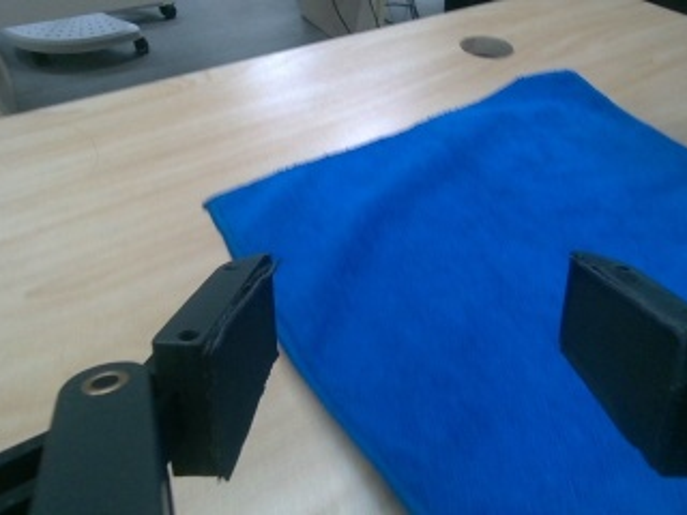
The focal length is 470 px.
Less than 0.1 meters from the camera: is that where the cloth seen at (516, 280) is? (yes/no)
no

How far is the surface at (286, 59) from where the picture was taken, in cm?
That's 39.9 centimeters.

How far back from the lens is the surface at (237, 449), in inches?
That's 3.1 inches.

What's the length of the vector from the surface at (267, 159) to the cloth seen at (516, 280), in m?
Roughly 0.169 meters.

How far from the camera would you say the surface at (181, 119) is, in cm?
33.3 centimeters from the camera.

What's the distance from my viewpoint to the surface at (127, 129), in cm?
That's 32.3 centimeters.

